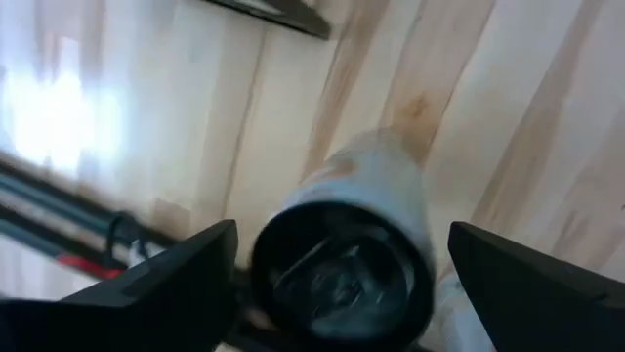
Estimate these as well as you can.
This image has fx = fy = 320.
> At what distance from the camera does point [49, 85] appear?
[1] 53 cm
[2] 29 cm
[2]
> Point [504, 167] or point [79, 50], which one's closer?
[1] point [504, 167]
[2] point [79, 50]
[1]
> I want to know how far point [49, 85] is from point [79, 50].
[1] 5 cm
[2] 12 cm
[1]
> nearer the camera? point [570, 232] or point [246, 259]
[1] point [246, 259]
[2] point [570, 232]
[2]
